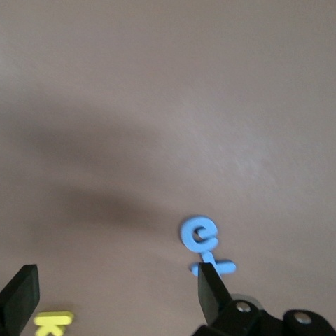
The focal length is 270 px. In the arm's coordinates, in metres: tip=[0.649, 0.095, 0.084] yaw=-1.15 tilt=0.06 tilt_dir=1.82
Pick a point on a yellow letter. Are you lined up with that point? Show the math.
Yellow letter: pixel (53, 319)
Spot straight below the gripper: (129, 223)
Error right in the picture ≈ -0.073 m
Error up in the picture ≈ -0.093 m
Picture right, in the arm's axes = (cos(yaw), sin(yaw)) = (cos(-1.15), sin(-1.15)) = (0.408, -0.913)
Picture up, in the arm's axes = (-sin(yaw), cos(yaw)) = (0.913, 0.408)
Move = error right * picture right + error up * picture up = -0.073 * (0.408, -0.913) + (-0.093) * (0.913, 0.408) = (-0.115, 0.029) m
Goal = tip + move = (0.649, 0.095) + (-0.115, 0.029) = (0.534, 0.124) m
Length of the move = sqrt((-0.115)^2 + 0.029^2) = 0.119 m
Lined up (within 0.02 m)? 0.119 >= 0.02, so no
